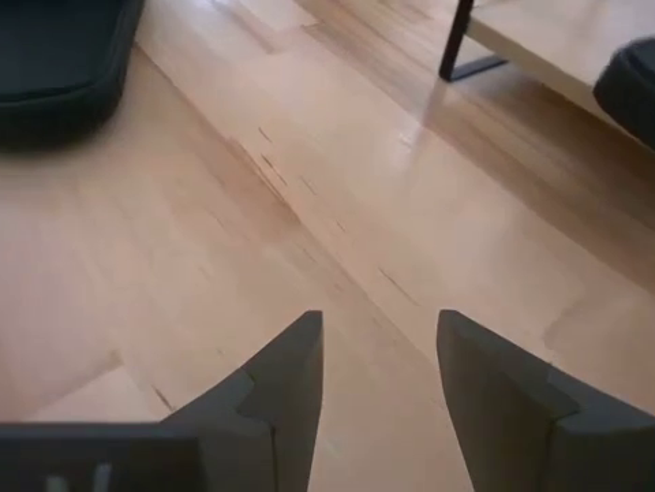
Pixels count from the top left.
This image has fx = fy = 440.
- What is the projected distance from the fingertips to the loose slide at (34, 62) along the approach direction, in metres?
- 0.133 metres more.
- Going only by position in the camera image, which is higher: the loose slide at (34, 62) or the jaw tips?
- In the camera image, the loose slide at (34, 62) appears higher than the jaw tips.
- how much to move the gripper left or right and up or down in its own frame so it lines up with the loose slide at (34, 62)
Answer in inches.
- In the gripper's frame, pointing the fingers straight at the loose slide at (34, 62) calls for a shift of 6.3 inches to the left and 2.6 inches up.
